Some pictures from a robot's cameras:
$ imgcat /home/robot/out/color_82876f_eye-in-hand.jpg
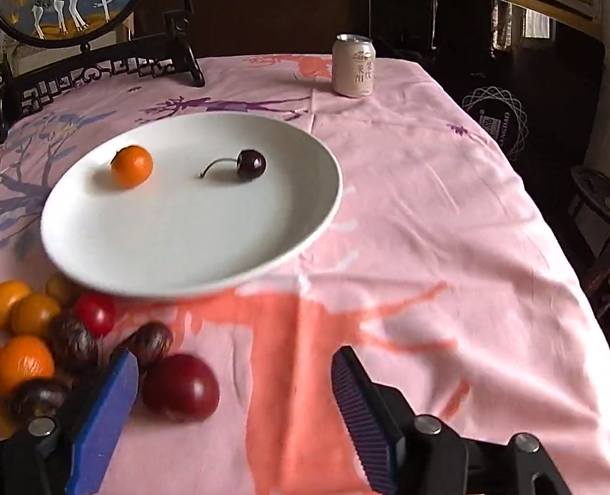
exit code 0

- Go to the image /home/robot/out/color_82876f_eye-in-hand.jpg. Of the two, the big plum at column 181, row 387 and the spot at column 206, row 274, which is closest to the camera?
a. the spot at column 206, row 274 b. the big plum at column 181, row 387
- b
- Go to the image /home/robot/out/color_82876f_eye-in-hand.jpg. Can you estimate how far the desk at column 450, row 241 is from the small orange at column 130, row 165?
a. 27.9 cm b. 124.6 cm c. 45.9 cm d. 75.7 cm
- a
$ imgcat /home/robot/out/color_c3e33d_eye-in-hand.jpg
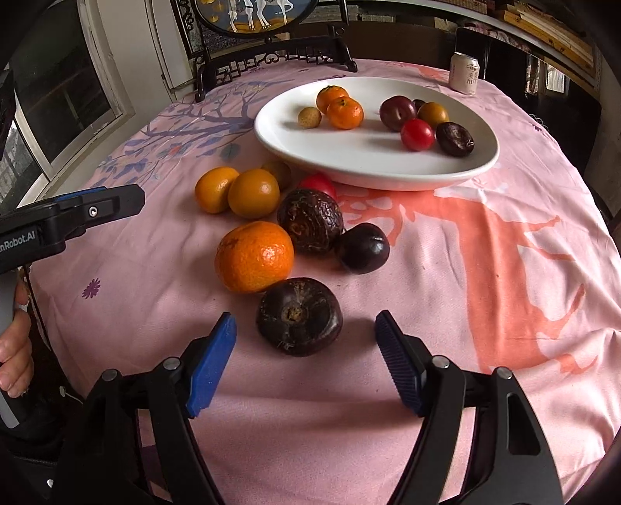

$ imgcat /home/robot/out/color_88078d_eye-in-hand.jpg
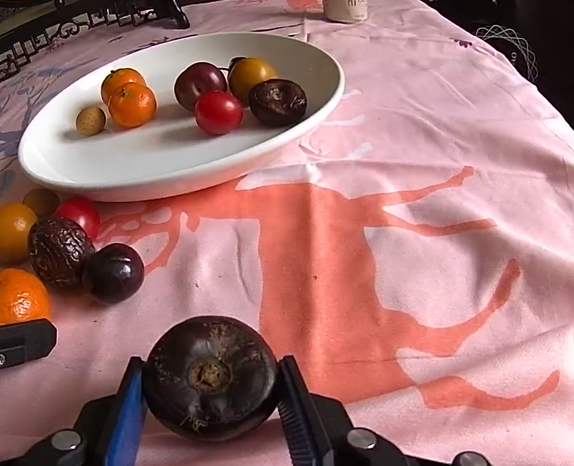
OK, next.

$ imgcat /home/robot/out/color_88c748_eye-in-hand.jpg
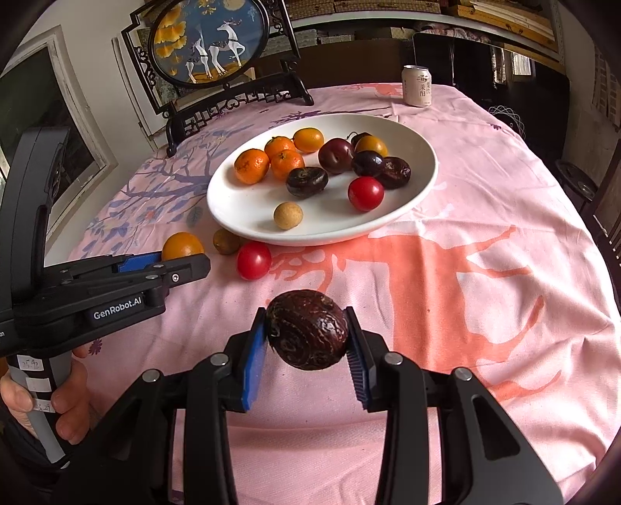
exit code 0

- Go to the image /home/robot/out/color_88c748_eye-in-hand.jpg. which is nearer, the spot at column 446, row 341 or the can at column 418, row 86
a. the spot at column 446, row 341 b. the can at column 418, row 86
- a
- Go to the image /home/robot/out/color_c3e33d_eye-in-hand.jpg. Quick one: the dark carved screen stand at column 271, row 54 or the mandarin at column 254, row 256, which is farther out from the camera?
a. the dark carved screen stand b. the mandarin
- a
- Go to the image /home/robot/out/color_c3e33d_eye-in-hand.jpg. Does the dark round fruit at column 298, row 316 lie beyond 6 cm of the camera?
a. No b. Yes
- b
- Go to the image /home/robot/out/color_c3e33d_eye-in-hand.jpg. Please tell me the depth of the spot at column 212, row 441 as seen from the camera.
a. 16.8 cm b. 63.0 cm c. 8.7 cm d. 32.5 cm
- c
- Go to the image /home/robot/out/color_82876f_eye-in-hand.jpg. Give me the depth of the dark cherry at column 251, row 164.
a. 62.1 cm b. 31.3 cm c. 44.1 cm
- b
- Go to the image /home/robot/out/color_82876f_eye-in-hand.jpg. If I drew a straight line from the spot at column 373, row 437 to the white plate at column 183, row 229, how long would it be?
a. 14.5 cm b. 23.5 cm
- b
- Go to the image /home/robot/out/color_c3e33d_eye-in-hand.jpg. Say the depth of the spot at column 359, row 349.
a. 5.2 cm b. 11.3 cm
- b
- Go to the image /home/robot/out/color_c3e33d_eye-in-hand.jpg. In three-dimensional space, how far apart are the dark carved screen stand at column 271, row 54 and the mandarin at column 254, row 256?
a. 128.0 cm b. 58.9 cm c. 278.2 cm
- b
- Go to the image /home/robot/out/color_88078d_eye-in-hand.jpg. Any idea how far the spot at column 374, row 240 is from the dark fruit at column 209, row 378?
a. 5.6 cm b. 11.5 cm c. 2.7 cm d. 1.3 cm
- b
